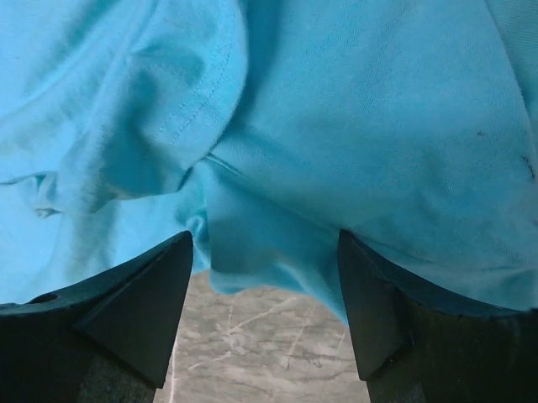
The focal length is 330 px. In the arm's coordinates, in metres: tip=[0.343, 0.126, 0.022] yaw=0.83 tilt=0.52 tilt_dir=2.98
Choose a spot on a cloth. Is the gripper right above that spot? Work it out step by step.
Cloth: pixel (258, 126)
Spot straight below the gripper: (263, 240)
Offset right in the picture ≈ -0.004 m
Offset up in the picture ≈ 0.050 m
Picture right, in the arm's axes = (cos(yaw), sin(yaw)) = (cos(0.83), sin(0.83)) = (0.675, 0.738)
Picture up, in the arm's axes = (-sin(yaw), cos(yaw)) = (-0.738, 0.675)
Move = offset right × picture right + offset up × picture up = -0.004 × (0.675, 0.738) + 0.050 × (-0.738, 0.675) = (-0.040, 0.031) m
Goal = tip + move = (0.343, 0.126) + (-0.040, 0.031) = (0.303, 0.157) m
Length of the move = √((-0.040)² + 0.031²) = 0.051 m
Lined up (within 0.02 m)? 0.051 ≥ 0.02, so no
